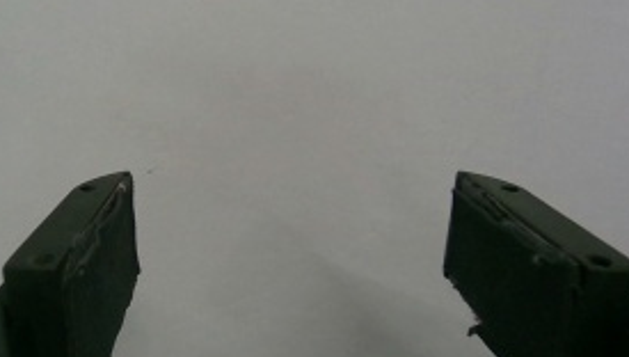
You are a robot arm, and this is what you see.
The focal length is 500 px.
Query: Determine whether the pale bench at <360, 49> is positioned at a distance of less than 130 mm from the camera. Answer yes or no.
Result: no
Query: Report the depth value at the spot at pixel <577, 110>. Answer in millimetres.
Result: approximately 176 mm
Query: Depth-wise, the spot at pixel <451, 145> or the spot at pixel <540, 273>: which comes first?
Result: the spot at pixel <540, 273>
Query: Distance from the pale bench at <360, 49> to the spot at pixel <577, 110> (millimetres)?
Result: approximately 74 mm
